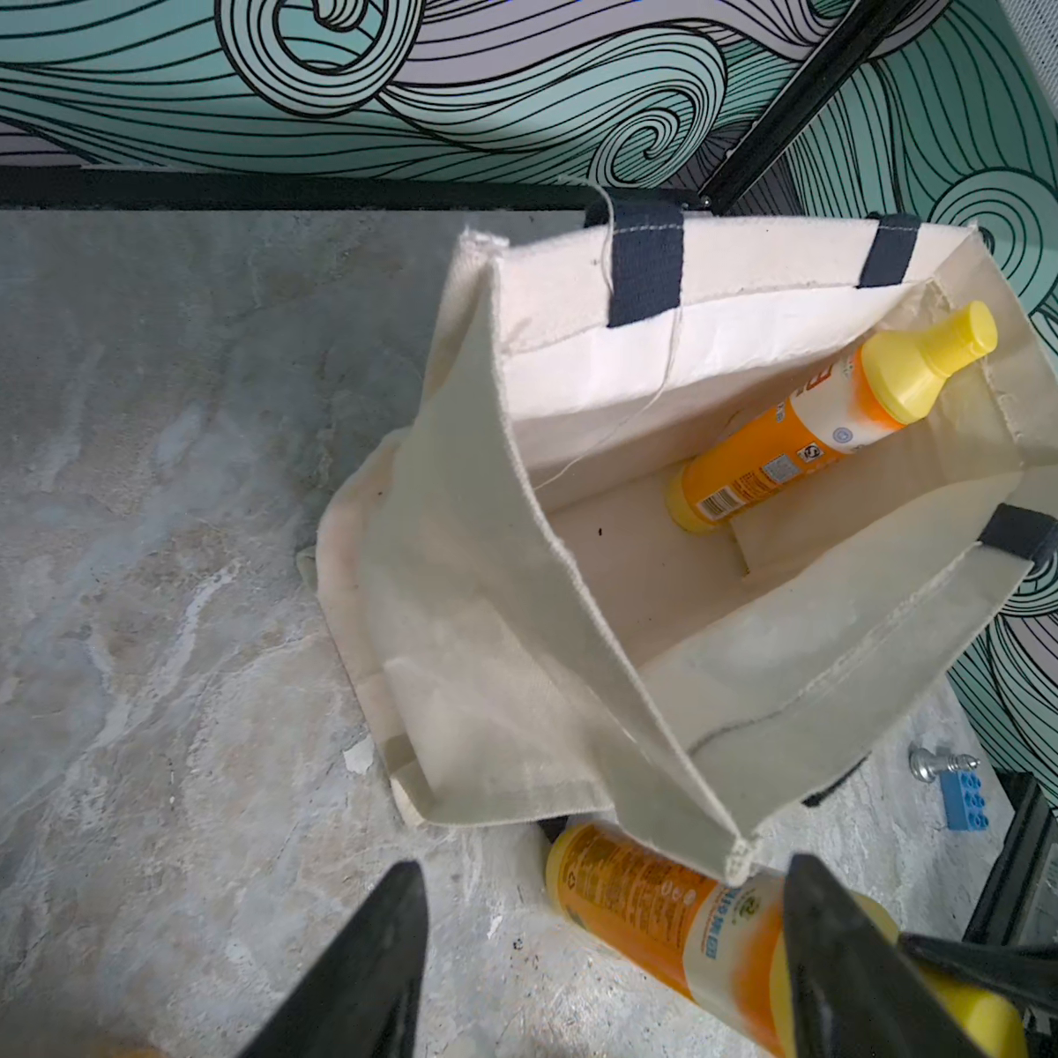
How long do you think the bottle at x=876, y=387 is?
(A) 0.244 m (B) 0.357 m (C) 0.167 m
A
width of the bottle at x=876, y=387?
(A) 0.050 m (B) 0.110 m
A
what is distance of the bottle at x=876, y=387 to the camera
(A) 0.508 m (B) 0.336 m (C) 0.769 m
B
